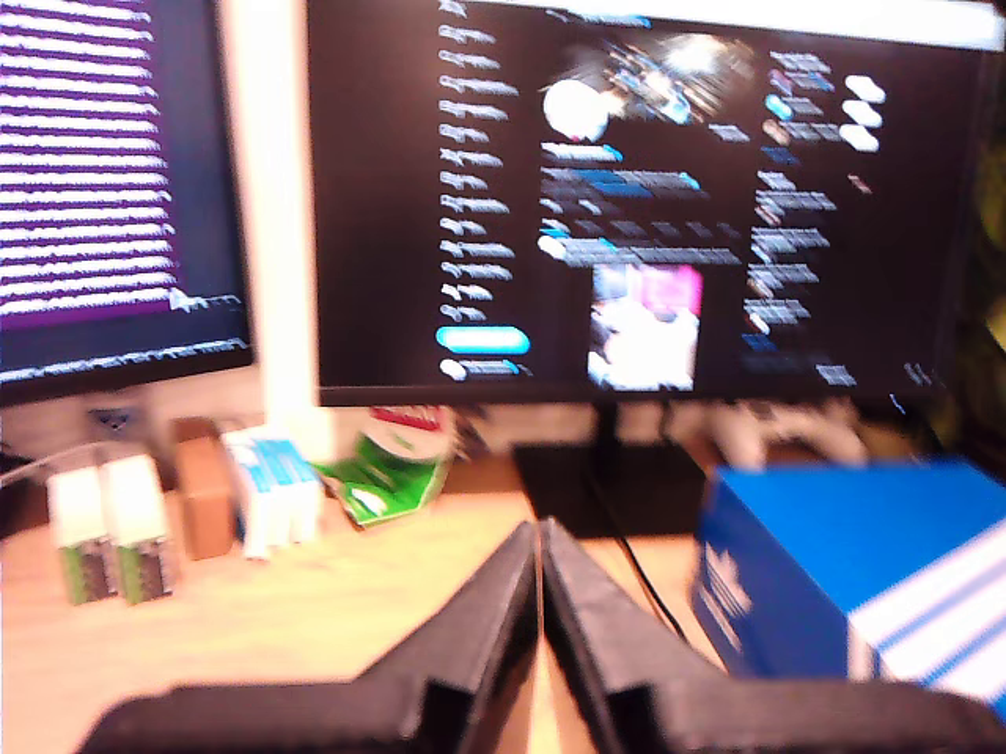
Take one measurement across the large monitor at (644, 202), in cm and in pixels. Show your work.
Physical size ≈ 53.7 cm
Opposite edges: (315, 202), (969, 202)
Size in the image = 969 - 315 = 654 px
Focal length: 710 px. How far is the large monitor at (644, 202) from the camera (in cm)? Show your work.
Distance = focal length · physical size / size in the image = 710 · 53.7 / 654 = 58.3 cm
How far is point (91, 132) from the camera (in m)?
0.47
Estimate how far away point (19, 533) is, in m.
0.56
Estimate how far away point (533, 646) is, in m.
0.11
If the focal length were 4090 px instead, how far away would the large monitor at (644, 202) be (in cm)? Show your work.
Distance = focal length · physical size / size in the image = 4090 · 53.7 / 654 = 335.8 cm
